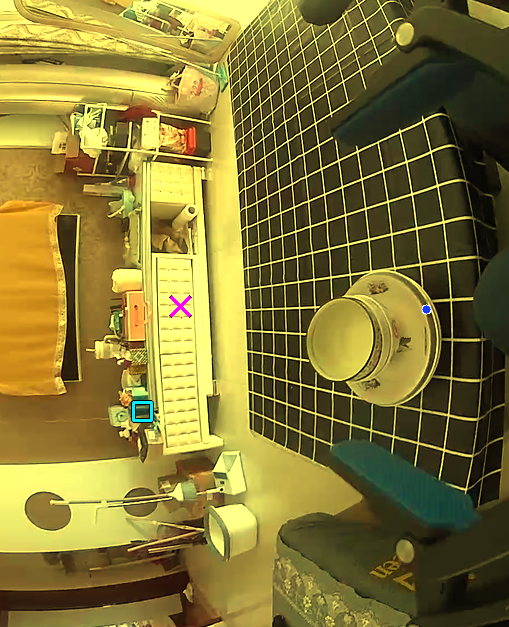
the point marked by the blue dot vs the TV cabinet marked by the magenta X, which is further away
Probably the TV cabinet marked by the magenta X.
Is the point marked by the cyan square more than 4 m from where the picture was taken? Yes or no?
No.
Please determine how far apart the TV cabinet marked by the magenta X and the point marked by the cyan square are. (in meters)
Somewhere around 0.62 m.
